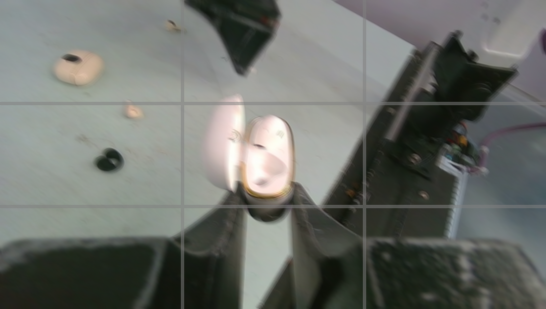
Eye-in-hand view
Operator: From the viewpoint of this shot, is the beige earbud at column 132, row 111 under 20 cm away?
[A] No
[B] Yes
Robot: A
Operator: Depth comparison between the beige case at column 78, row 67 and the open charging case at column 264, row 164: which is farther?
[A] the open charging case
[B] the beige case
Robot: B
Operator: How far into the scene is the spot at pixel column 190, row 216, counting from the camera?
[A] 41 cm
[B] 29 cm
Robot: B
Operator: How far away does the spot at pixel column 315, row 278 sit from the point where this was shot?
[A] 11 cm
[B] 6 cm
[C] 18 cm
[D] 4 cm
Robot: B
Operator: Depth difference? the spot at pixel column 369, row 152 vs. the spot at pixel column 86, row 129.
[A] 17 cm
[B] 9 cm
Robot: B
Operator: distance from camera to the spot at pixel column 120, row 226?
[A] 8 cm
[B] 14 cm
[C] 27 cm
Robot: C
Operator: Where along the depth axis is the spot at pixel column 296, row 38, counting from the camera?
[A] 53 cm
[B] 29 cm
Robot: A
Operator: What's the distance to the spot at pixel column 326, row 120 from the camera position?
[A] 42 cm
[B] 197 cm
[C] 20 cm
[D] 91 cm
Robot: A
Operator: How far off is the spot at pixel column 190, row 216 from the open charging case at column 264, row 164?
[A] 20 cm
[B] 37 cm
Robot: A
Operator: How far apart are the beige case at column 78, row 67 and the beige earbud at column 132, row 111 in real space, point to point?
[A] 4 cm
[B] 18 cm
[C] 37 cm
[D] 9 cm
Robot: D
